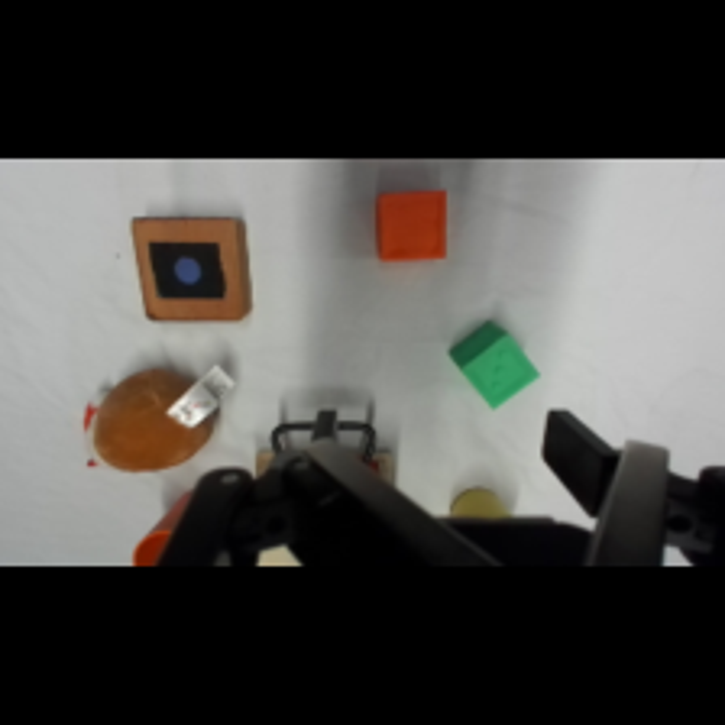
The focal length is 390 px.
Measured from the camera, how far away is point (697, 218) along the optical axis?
0.390 meters

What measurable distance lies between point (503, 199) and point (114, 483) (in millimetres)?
525

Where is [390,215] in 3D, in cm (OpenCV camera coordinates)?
(2.2, -12.9, 33.0)

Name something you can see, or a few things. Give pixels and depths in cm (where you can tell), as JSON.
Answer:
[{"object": "green cube", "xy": [493, 364], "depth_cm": 37.5}, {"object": "red cube", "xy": [412, 224], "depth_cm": 33.3}, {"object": "handle", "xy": [325, 428]}]

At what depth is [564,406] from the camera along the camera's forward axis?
0.445 m

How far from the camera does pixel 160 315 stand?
36.5 cm

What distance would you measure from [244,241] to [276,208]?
0.044 meters

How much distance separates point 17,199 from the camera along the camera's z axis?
1.197ft

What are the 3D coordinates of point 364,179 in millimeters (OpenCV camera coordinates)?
(0, -178, 370)

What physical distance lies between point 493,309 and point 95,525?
1.728 ft

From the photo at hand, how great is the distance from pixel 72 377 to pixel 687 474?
0.715 meters

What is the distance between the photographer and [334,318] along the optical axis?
40.8 cm

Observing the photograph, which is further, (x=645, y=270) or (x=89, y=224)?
(x=645, y=270)

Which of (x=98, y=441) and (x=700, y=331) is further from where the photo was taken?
(x=700, y=331)

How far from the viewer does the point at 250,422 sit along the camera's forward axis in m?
0.438

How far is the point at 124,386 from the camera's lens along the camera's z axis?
0.367 meters

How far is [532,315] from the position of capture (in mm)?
413
